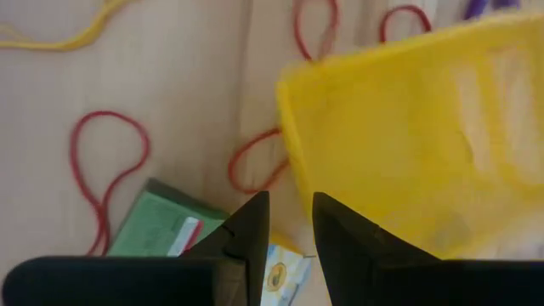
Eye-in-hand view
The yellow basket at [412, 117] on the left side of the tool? Nope.
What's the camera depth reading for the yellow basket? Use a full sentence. In this image, the depth of the yellow basket is roughly 19.9 centimeters.
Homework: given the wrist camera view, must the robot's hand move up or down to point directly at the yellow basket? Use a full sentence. Per the wrist feed, pointing the jaws at the yellow basket needs a move up.
